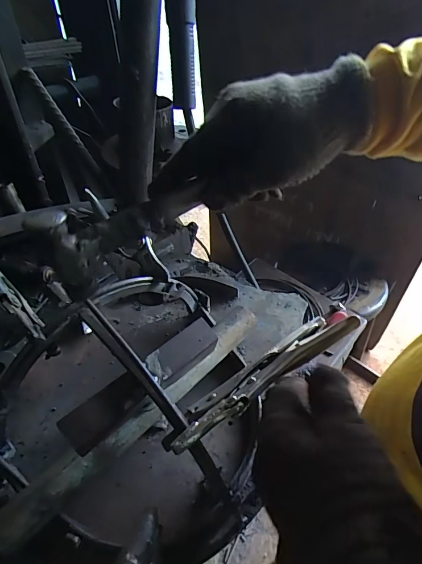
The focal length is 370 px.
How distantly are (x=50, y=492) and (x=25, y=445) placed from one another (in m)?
0.094

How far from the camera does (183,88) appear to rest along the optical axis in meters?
0.497

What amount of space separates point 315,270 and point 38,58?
0.960 m

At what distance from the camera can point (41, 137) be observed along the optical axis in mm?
675

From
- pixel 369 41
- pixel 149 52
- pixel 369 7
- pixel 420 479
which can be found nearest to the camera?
pixel 420 479

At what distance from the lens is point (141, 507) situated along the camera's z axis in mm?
318

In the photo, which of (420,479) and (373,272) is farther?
(373,272)

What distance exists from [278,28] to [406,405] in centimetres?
102.1

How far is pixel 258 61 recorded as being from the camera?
1.115 metres

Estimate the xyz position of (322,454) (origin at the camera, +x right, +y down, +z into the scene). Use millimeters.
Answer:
(65, 100, 218)

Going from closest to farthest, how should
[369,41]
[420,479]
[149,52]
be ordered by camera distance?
[420,479]
[149,52]
[369,41]

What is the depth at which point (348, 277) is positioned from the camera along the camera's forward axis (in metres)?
1.238

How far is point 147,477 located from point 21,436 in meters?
0.136

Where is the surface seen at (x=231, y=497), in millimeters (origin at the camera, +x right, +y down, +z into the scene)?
(17, 177, 308)

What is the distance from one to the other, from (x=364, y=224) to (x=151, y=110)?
845mm

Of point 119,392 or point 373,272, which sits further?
point 373,272

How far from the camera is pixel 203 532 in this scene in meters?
0.304

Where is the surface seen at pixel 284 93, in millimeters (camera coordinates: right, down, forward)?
(50, -127, 252)

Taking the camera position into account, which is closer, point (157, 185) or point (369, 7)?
point (157, 185)

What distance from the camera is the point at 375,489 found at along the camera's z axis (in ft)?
0.665

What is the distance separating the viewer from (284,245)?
1.250m

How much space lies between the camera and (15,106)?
555 millimetres

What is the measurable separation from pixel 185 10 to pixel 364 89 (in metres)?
0.307
